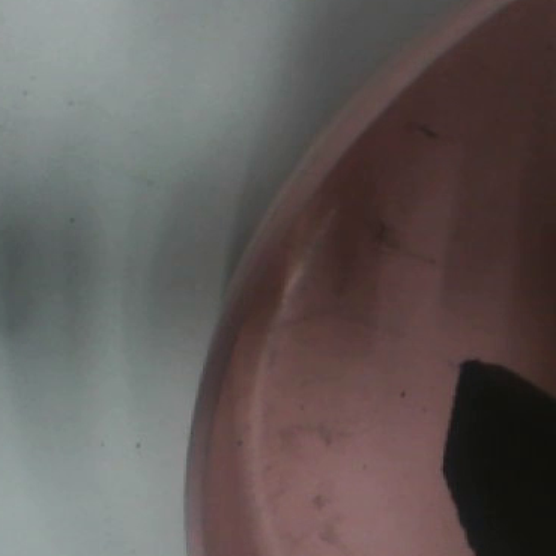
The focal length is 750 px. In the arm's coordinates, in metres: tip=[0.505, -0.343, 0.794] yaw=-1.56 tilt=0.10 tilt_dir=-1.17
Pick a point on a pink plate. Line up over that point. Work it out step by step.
Pink plate: at (436, 271)
Where the gripper would land: (174, 314)
Offset right in the image ≈ 0.053 m
Offset up in the image ≈ 0.010 m
Image right, in the arm's axes = (cos(yaw), sin(yaw)) = (cos(-1.56), sin(-1.56)) = (0.011, -1.000)
Image up, in the arm's axes = (-sin(yaw), cos(yaw)) = (1.000, 0.011)
Move = offset right × image right + offset up × image up = 0.053 × (0.011, -1.000) + 0.010 × (1.000, 0.011) = (0.011, -0.053) m
New position = tip + move = (0.505, -0.343) + (0.011, -0.053) = (0.516, -0.396) m
Length of the move = √(0.011² + (-0.053)²) = 0.054 m
Lined up before the move (within 0.02 m)? 0.054 ≥ 0.02, so no
